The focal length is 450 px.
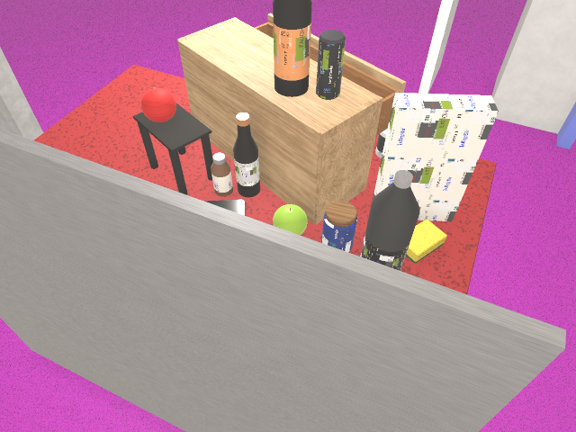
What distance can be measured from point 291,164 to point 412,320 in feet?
2.048

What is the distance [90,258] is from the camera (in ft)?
2.397

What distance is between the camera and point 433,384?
53.7 centimetres

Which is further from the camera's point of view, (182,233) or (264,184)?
(264,184)

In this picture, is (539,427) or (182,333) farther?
(539,427)

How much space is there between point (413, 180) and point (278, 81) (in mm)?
371

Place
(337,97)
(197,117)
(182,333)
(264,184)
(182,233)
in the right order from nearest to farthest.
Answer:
(182,233) < (182,333) < (337,97) < (264,184) < (197,117)

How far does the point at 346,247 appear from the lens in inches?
39.84

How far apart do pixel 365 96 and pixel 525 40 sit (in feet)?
5.436

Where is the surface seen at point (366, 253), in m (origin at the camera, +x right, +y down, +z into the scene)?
(0.157, 0.074, 0.893)

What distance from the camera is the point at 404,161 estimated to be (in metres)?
0.968

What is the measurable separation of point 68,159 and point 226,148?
710 mm

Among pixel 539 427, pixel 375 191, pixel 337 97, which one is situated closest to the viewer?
pixel 337 97

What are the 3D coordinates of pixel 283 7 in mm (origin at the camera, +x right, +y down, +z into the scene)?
(-9, -390, 838)

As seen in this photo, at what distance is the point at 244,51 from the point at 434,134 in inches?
20.03

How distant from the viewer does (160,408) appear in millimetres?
1329

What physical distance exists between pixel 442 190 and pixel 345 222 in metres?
0.257

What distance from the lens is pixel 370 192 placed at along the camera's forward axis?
1173mm

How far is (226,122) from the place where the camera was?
1.170 meters

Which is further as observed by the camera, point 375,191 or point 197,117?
point 197,117

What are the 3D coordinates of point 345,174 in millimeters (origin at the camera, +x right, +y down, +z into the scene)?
(134, -98, 1053)

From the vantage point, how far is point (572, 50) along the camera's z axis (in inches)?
83.44

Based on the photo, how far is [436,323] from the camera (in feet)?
1.471
